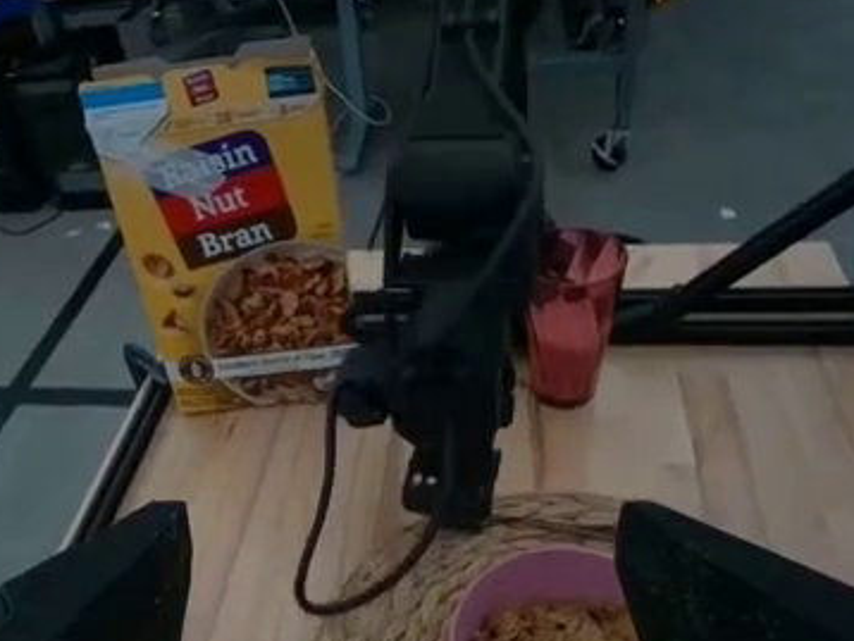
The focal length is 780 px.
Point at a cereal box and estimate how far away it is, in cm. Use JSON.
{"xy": [211, 129], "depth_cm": 64.1}
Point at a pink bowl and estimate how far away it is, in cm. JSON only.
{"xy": [554, 575], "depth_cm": 54.8}
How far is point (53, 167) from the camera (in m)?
3.182
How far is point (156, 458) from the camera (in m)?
0.788
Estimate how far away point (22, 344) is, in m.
2.570
